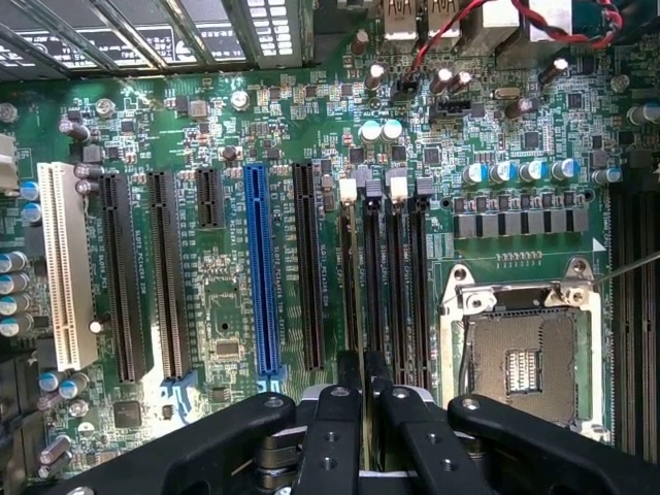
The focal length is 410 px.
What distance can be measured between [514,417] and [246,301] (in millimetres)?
120

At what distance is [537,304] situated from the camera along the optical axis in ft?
0.607

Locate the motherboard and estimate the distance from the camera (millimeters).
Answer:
(226, 309), 183 millimeters

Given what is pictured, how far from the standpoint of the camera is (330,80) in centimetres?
17.8

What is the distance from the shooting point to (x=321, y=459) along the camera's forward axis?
0.258 feet

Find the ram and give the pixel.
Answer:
(364, 364)

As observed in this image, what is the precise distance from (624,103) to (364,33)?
12.4cm

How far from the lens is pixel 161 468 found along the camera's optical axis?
0.076m

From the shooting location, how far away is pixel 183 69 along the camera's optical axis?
0.175 m

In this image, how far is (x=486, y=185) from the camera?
0.183m

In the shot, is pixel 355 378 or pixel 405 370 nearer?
pixel 355 378

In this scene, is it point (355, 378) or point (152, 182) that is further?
point (152, 182)

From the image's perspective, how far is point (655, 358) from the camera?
0.617 feet

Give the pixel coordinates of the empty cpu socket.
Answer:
[527,362]

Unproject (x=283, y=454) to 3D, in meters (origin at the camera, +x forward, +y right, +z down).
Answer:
(0.098, -0.011, 0.049)

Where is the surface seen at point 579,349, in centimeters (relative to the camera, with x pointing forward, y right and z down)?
(18.8, 11.7, 4.5)

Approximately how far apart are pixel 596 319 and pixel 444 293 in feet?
0.240

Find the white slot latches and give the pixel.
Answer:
[348, 191]

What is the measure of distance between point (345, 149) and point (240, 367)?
10.9cm

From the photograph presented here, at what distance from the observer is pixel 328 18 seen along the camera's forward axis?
165mm
